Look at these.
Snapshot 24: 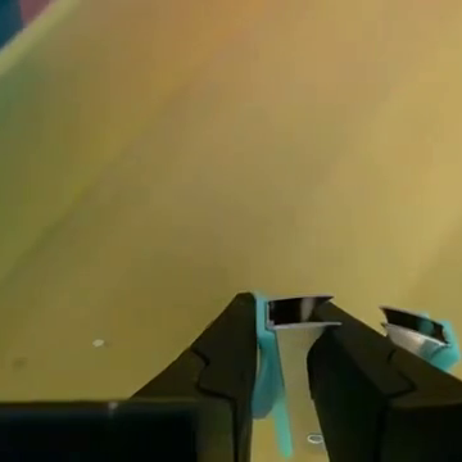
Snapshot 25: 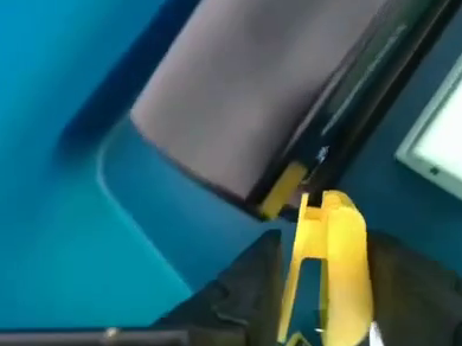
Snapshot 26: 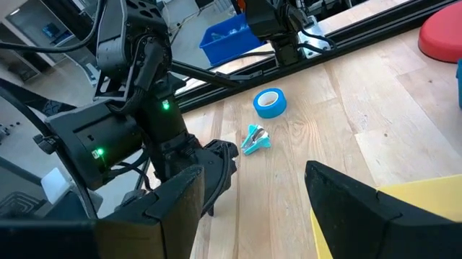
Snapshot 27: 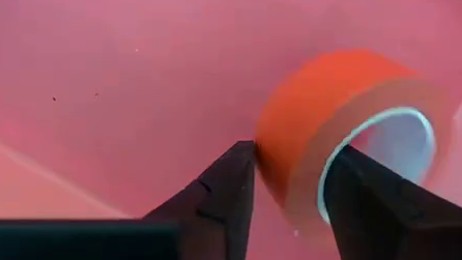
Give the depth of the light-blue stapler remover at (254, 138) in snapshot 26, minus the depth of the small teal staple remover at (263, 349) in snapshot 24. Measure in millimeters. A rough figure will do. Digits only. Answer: 324
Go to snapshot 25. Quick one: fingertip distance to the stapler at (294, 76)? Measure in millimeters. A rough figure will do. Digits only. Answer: 59
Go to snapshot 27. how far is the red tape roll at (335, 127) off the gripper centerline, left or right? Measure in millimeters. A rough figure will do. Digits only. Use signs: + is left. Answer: -12
